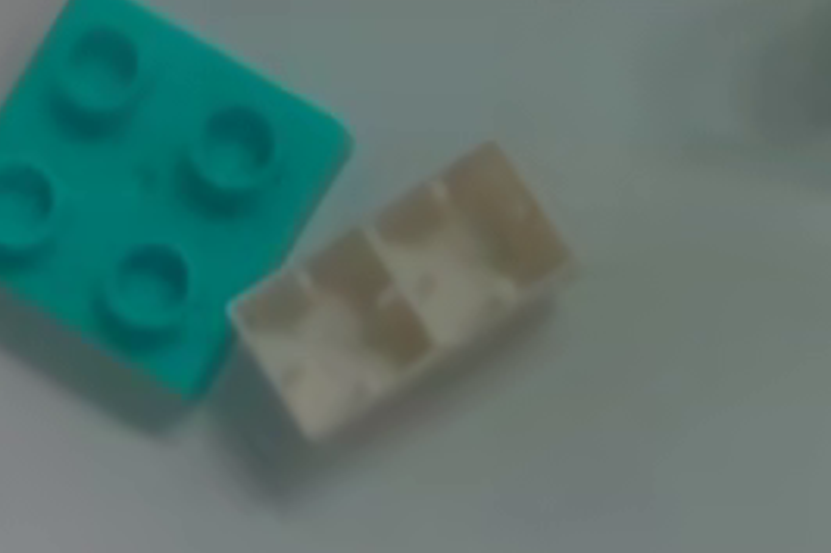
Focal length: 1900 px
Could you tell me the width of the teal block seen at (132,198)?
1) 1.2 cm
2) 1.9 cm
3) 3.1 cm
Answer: 3)
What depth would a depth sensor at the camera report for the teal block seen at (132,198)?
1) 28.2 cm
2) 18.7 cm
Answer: 2)
